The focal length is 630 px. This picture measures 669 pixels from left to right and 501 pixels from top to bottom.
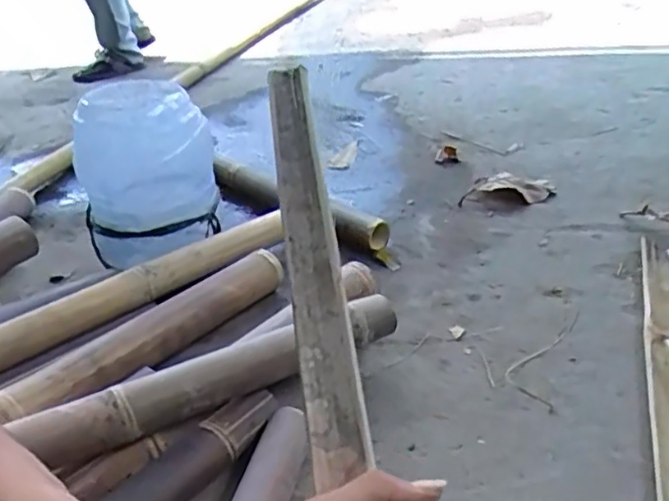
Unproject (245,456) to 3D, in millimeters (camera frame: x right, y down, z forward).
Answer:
(-114, 264, 800)

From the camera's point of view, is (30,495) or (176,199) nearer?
(30,495)

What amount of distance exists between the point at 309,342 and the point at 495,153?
1408mm

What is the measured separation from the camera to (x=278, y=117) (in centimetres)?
46.6

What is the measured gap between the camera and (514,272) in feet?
3.702

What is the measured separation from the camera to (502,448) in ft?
2.606

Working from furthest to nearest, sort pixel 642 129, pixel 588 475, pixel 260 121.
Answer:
pixel 260 121 → pixel 642 129 → pixel 588 475

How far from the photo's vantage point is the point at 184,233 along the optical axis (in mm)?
1196

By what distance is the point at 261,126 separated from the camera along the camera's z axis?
1881mm

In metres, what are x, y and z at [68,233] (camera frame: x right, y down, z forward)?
(-0.609, -0.039, 1.431)

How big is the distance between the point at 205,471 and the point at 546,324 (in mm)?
566

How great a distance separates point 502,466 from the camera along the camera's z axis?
77.4 centimetres

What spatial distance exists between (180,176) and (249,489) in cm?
68.1

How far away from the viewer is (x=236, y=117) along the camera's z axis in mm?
2041

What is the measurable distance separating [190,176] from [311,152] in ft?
2.837

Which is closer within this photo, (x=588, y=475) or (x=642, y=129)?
(x=588, y=475)

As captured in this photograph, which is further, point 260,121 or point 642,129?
point 260,121

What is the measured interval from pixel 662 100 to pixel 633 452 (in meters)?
1.406

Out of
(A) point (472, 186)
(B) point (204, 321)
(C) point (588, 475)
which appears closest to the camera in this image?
(C) point (588, 475)

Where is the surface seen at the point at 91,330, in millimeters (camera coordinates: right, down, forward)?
(-368, 121, 946)

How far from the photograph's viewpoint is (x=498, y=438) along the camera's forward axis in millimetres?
807

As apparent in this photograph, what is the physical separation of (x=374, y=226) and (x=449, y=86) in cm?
90.9

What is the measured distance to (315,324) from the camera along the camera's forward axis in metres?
0.345
